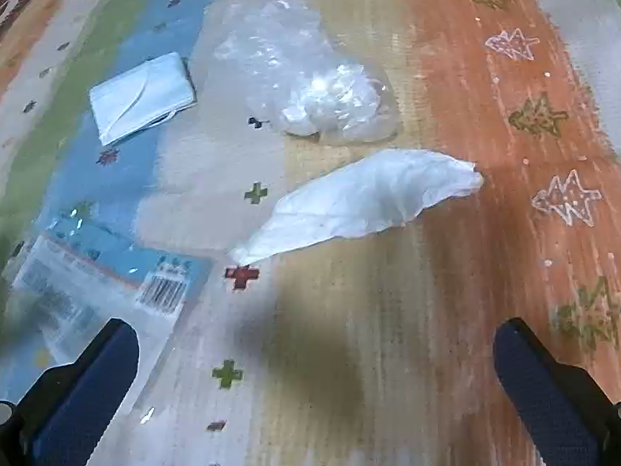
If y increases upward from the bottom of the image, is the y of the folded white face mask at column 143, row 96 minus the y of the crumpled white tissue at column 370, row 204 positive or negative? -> positive
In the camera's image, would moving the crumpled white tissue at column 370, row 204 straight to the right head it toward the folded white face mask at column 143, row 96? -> no
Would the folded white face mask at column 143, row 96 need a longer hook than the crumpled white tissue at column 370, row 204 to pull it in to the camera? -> yes
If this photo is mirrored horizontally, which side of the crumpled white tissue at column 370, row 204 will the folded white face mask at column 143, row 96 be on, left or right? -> right
